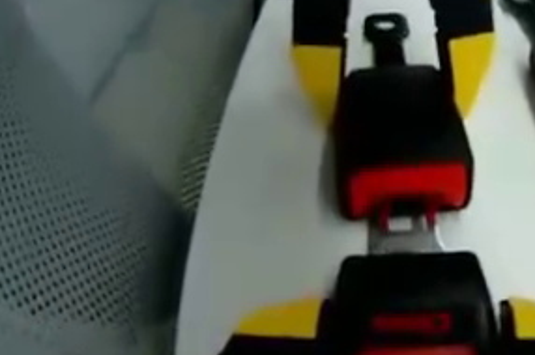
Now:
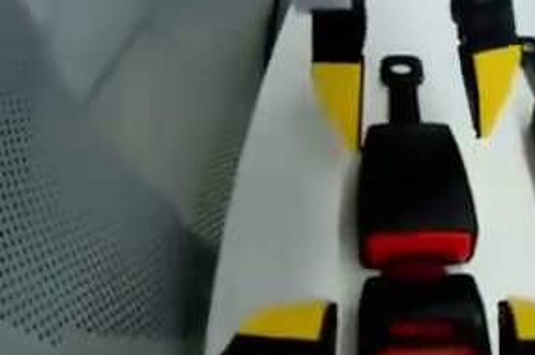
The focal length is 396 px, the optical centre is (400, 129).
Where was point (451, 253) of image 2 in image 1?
[445, 194]
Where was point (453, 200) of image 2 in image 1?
[446, 130]
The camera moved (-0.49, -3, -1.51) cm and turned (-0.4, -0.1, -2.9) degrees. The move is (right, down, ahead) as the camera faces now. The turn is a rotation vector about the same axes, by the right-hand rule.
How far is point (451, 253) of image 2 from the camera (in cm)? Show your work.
Same point in image 1: (445, 194)
Lens distortion: too large to triangulate
Depth ≈ 16.0 cm
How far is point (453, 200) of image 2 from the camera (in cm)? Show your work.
Same point in image 1: (446, 130)
Lens distortion: small
With the camera's turn undone = (446, 130) rotated by (0.4, 0.1, 2.9) degrees = (447, 130)
Disparity in y = 130 - 200 = -70 px
Pixels from centre = 130 - 129 = 1 px
Depth = (focal length · move down - pixels from centre · move ahead) / disparity = (396 · (-3) - 1 · (-1.51)) / (-70) = (-1188 - (-1.51)) / (-70) = -1186.49 / (-70) = 16.9 cm
